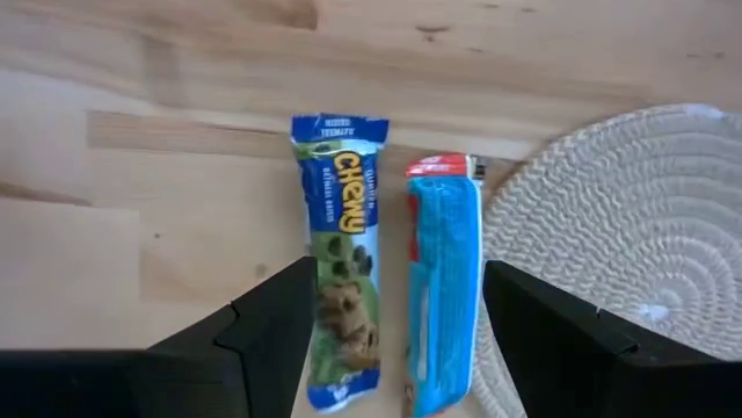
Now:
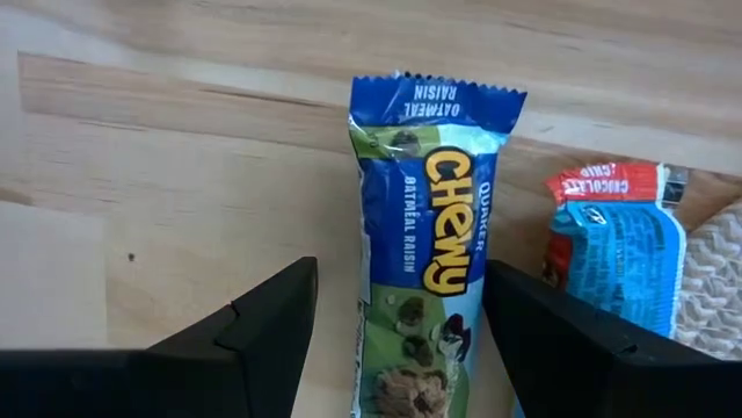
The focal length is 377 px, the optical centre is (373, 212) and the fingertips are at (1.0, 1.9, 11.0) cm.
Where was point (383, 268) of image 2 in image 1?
[316, 221]
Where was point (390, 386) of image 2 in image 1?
[327, 296]
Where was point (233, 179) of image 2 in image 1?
[223, 179]
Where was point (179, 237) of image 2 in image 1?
[189, 220]
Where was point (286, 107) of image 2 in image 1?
[254, 134]
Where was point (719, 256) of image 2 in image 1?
[507, 204]
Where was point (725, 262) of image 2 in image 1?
[510, 208]
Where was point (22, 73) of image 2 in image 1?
[90, 123]
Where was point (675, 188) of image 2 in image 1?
[480, 168]
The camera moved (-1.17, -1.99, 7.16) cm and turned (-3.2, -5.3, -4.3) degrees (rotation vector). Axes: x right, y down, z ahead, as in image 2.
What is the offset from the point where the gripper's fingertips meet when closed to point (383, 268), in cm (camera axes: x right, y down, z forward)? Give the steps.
In image 1: (316, 221)
Lens distortion: small
Corrected for the turn = (316, 221) rotated by (3.2, 5.3, 4.3) degrees = (352, 197)
Shift in y = 197 - 268 = -71 px
Pixels from centre = 197 - 212 = -15 px
Depth = (focal length × move down - pixels from centre × move ahead) / shift = (377 × (-1.99) - (-15) × 7.16) / (-71) = (-750.23 - (-107.4)) / (-71) = -642.83 / (-71) = 9.1 cm
Right of the camera = (x - centre x) × depth / focal length = (383 - 373) × 9.1 / 377 = 0.2 cm
Down from the camera = (y - centre y) × depth / focal length = (268 - 212) × 9.1 / 377 = 1.4 cm
From the fingertips = (right, down, depth) - fingertips = (0.2, 1.4, 9.1) - (1.0, 1.9, 11.0) = (-0.8, -0.5, -1.9) cm
Is that point where the fingertips would close? maybe
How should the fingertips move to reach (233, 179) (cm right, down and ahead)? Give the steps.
In image 1: (223, 179)
Lens distortion: small
Corrected for the turn = (223, 179) rotated by (3.2, 5.3, 4.3) degrees = (265, 149)
Shift in x = 265 - 233 = 32 px
Pixels from centre = 265 - 373 = -108 px
Depth = (focal length × move right - pixels from centre × move ahead) / shift = (377 × (-1.17) - (-108) × 7.16) / 32 = (-441.09 - (-773.28)) / 32 = 332.19 / 32 = 10.4 cm
Right of the camera = (x - centre x) × depth / focal length = (233 - 373) × 10.4 / 377 = -3.9 cm
Down from the camera = (y - centre y) × depth / focal length = (179 - 212) × 10.4 / 377 = -0.9 cm
From the fingertips = (right, down, depth) - fingertips = (-3.9, -0.9, 10.4) - (1.0, 1.9, 11.0) = (-4.9, -2.8, -0.6) cm
Is that point where the fingertips would close? no
